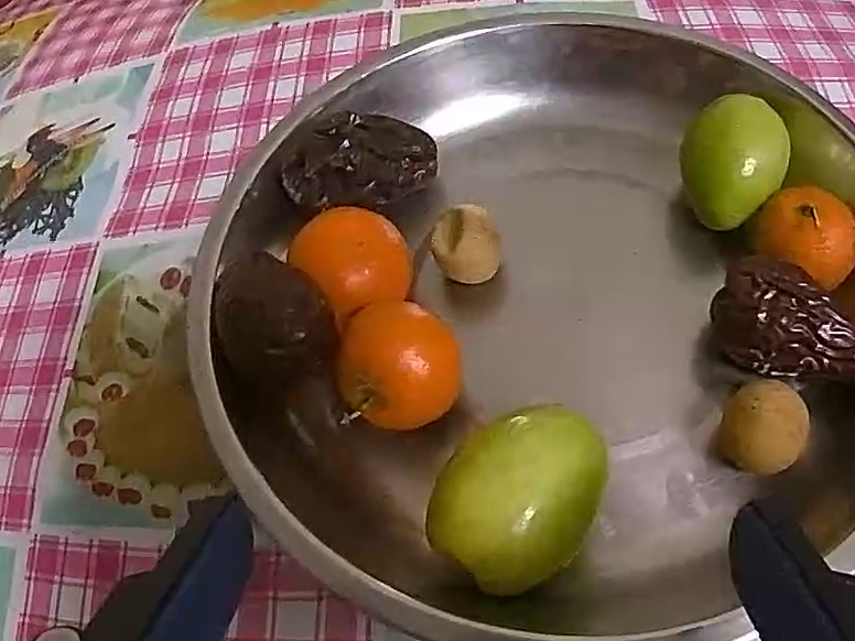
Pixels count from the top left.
Between the green fruit at (517, 498) and the small tan round fruit at (761, 438), the tinier object in reality is the small tan round fruit.
The small tan round fruit at (761, 438), compared to the steel bowl at (559, 120), appears on the right side in the image.
The small tan round fruit at (761, 438), compared to the orange at (400, 364), appears on the right side in the image.
